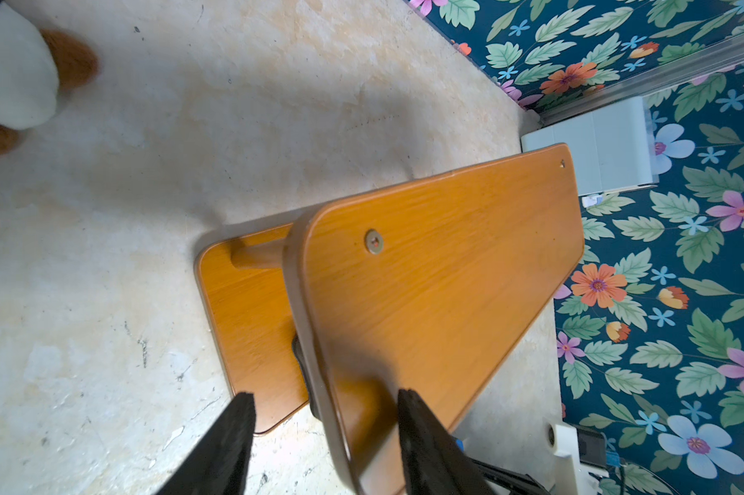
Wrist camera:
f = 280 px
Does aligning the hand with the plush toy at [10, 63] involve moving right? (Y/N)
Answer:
N
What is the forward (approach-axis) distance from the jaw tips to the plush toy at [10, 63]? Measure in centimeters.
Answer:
8.8 cm
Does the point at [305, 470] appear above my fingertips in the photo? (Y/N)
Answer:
N
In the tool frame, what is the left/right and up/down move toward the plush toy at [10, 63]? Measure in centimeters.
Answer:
left by 14.7 cm / up by 10.0 cm
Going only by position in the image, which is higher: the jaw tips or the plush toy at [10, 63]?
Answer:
the plush toy at [10, 63]
